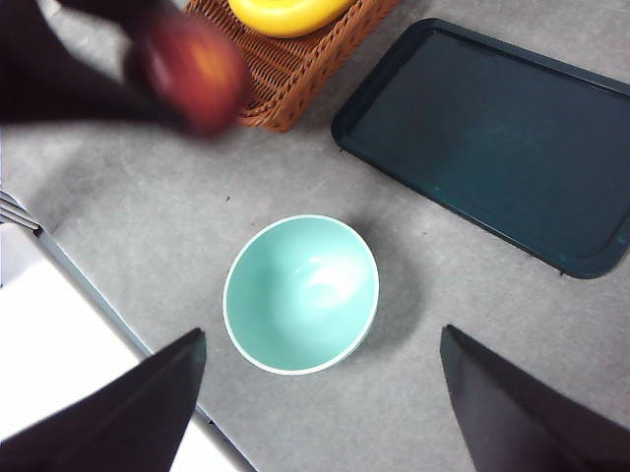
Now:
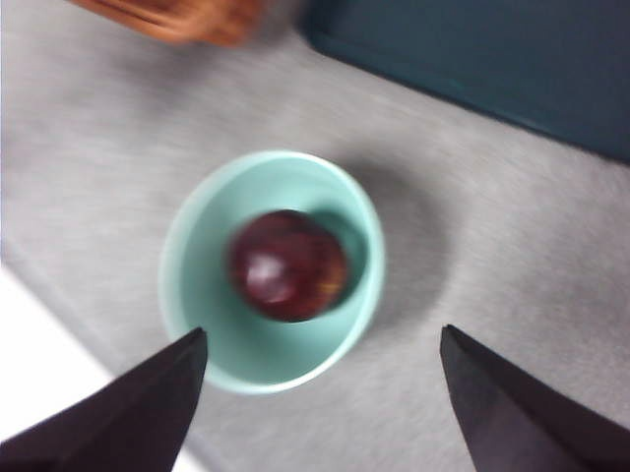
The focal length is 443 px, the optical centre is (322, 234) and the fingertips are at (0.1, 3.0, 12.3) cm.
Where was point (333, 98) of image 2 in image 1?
[348, 182]
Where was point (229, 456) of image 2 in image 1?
[241, 434]
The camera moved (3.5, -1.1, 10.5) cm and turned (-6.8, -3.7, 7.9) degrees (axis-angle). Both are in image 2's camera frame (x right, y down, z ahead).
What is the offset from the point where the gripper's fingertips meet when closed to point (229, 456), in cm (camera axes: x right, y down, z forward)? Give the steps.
Match in image 1: (241, 434)
Lens distortion: small
Without the rotation = (241, 434) rotated by (6.8, 3.7, -7.9) degrees = (296, 379)
Disparity in y = 379 - 456 = -77 px
Pixels from centre = 379 - 234 = 145 px
Depth = (focal length * move down - pixels from centre * move ahead) / disparity = (443 * (-1.1) - 145 * 10.5) / (-77) = (-487.3 - 1522.5) / (-77) = -2009.8 / (-77) = 26.1 cm
Right of the camera = (x - centre x) * depth / focal length = (229 - 322) * 26.1 / 443 = -5.5 cm
Down from the camera = (y - centre y) * depth / focal length = (456 - 234) * 26.1 / 443 = 13.1 cm
Offset = (right, down, depth) - fingertips = (-5.5, 13.1, 26.1) - (0.1, 3.0, 12.3) = (-5.6, 10.1, 13.8) cm
Would closing now pinch that exact spot? no
